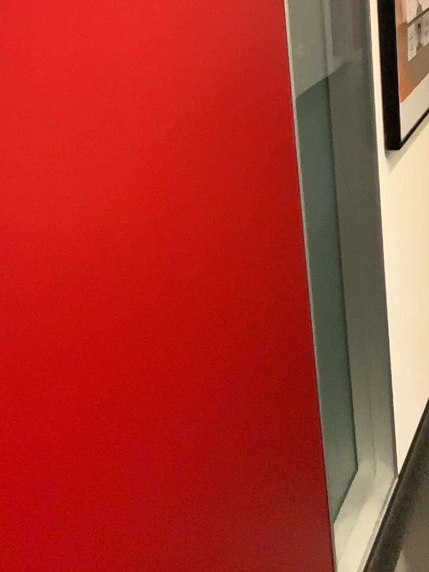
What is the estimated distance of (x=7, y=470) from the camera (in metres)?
0.79

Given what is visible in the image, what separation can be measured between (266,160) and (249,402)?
1.11ft

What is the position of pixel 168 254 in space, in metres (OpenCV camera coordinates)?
(-0.05, -0.04, 1.03)

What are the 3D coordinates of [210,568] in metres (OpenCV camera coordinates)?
(-0.01, 0.36, 1.20)

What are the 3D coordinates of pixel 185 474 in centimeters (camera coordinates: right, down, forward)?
(-4, 22, 112)

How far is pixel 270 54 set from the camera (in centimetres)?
128

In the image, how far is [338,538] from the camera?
1916 millimetres

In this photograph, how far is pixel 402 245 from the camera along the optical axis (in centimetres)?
202

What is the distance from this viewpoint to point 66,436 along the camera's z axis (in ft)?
2.85

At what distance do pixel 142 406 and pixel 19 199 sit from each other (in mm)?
326

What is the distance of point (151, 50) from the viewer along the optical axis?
0.96 meters

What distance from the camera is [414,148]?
2.08 meters

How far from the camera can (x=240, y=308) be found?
123cm

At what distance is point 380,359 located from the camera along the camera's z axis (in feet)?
6.52
